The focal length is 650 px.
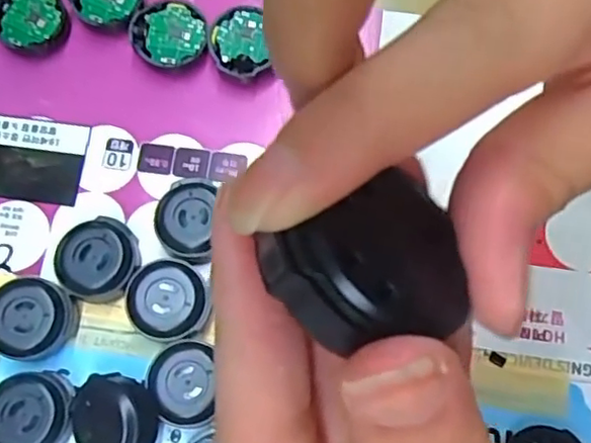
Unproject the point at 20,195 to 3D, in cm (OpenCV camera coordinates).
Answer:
(-10.8, -1.0, 25.5)

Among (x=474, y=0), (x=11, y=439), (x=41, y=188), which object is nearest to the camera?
(x=474, y=0)

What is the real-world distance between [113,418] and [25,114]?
0.421 ft

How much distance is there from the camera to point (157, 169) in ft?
0.84

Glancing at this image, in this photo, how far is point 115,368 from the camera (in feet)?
0.79

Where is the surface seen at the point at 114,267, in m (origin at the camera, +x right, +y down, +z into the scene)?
(-0.066, 0.017, 0.235)

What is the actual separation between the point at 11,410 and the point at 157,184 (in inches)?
3.78

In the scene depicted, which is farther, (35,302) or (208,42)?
(208,42)

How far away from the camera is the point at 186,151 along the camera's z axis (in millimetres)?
259

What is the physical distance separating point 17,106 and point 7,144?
0.053 ft

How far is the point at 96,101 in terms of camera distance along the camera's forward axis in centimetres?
26.3

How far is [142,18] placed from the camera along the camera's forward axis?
26.2 centimetres

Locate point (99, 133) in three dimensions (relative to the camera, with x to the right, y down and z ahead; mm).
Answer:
(-79, -36, 260)

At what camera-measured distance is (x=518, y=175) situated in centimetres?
9.3

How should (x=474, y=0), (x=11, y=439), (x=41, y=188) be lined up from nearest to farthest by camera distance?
(x=474, y=0), (x=11, y=439), (x=41, y=188)

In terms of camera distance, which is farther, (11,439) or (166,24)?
(166,24)

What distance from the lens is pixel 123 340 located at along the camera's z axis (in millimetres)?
241

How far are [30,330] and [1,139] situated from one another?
0.270 ft

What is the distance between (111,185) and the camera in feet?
0.84

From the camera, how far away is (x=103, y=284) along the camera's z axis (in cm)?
23.3

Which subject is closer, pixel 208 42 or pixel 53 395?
pixel 53 395

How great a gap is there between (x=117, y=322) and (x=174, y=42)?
11.2 centimetres

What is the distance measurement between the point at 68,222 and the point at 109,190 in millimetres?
20
